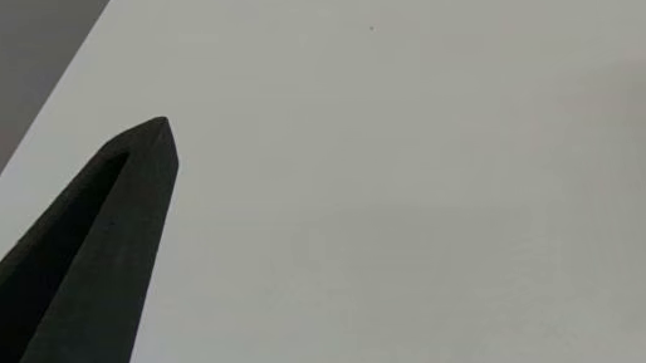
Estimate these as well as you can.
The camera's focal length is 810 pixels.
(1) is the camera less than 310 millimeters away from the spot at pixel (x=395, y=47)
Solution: nope
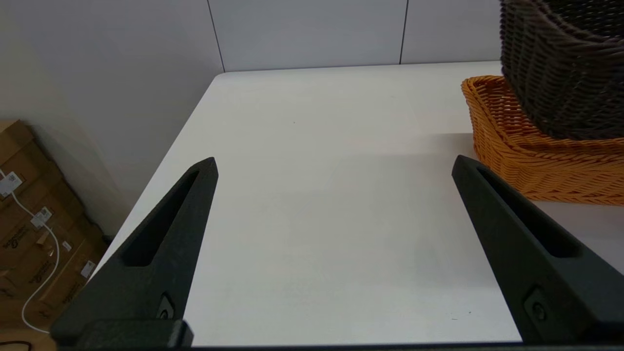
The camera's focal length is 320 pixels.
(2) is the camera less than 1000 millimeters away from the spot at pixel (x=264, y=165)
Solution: yep
